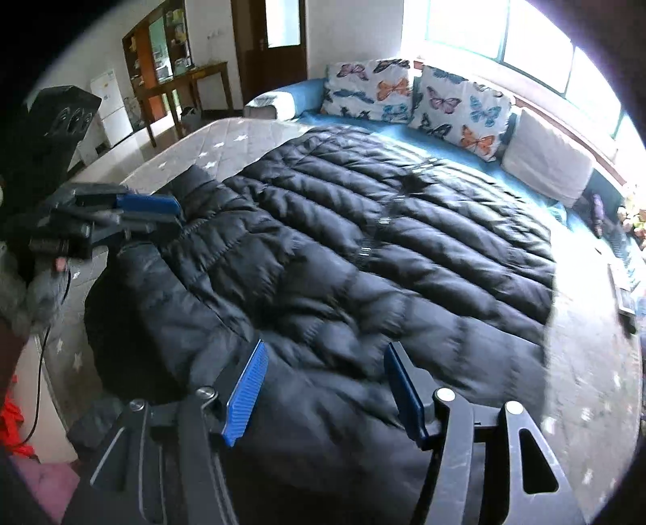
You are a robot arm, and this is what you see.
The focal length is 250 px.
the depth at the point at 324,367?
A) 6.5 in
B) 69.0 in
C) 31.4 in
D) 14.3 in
A) 6.5 in
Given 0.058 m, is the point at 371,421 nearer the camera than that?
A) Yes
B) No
B) No
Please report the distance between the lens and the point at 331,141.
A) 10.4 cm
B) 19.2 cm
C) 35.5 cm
C) 35.5 cm
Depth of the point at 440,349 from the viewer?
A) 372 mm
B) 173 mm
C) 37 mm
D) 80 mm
B) 173 mm
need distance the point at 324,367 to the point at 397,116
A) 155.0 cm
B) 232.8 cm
A) 155.0 cm
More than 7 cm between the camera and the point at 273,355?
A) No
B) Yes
B) Yes
